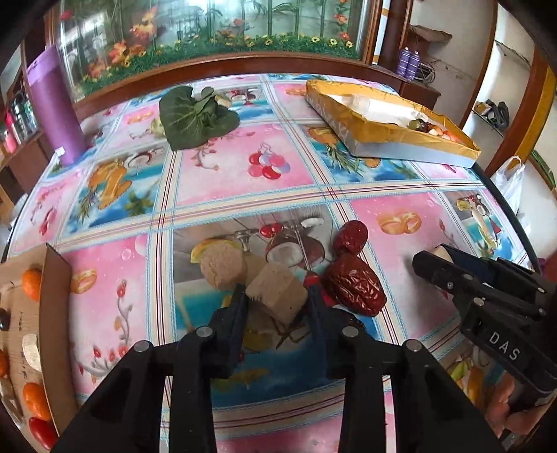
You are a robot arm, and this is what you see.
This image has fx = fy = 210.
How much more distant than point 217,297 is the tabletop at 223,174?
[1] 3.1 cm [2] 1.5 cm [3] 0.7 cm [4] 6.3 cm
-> [4]
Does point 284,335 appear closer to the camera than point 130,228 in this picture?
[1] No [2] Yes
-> [2]
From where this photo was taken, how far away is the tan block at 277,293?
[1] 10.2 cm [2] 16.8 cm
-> [1]
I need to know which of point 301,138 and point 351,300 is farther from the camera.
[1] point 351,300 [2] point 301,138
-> [2]
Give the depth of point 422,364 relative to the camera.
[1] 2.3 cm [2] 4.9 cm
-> [2]
